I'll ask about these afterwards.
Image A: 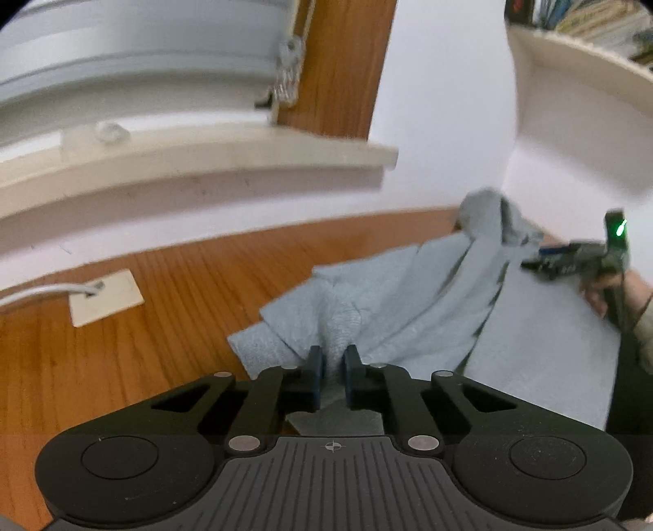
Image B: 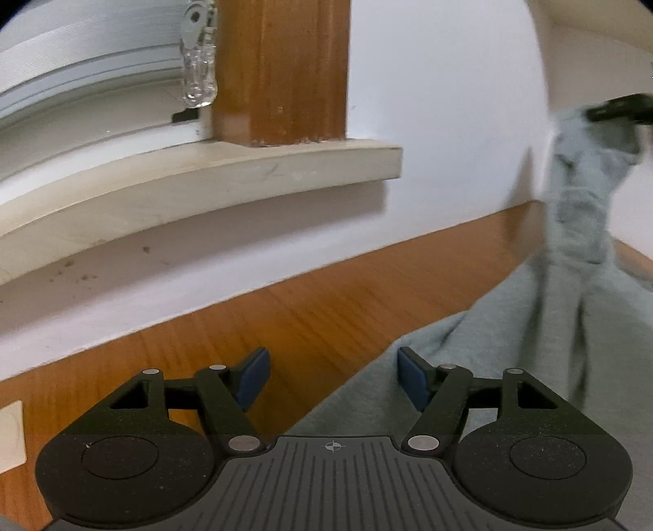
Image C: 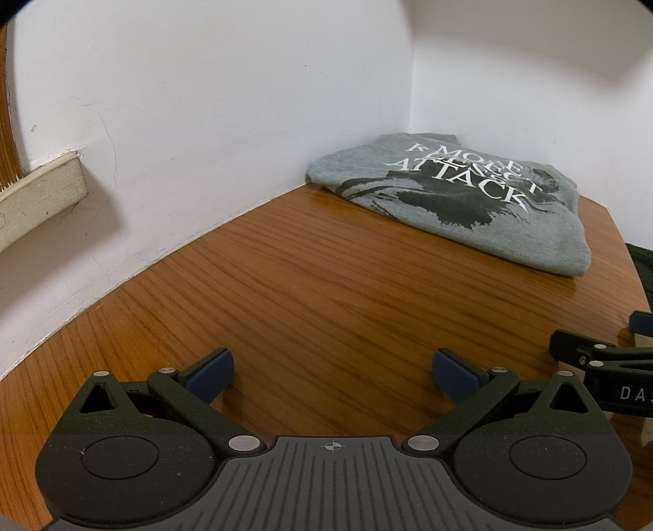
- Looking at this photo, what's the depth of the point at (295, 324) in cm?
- Roughly 19.5 centimetres from the viewpoint.
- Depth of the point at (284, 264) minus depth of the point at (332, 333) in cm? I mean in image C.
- Around 6.0 centimetres deeper.
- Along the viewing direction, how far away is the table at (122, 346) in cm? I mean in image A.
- 17.0 centimetres.
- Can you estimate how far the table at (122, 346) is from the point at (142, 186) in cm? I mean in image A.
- About 15.5 centimetres.
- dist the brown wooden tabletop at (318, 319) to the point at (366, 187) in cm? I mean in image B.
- Straight line: 13.3 centimetres.
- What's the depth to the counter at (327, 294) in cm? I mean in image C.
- It's 21.7 centimetres away.
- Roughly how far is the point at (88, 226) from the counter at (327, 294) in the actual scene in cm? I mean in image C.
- Best guess: 20.9 centimetres.
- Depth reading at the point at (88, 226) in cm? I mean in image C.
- The depth is 19.2 centimetres.
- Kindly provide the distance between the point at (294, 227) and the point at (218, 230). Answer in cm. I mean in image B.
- Somewhere around 6.5 centimetres.
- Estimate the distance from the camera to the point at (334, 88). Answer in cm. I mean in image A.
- Roughly 29.9 centimetres from the viewpoint.
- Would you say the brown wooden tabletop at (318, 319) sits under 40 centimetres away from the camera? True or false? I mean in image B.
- True
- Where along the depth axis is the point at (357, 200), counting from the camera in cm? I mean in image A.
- Roughly 43.7 centimetres from the viewpoint.
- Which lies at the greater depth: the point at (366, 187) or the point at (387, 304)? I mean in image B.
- That would be the point at (366, 187).
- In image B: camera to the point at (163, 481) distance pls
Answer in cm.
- I'd estimate 4.1 centimetres.
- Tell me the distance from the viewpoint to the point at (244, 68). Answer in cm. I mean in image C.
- Estimated at 25.1 centimetres.
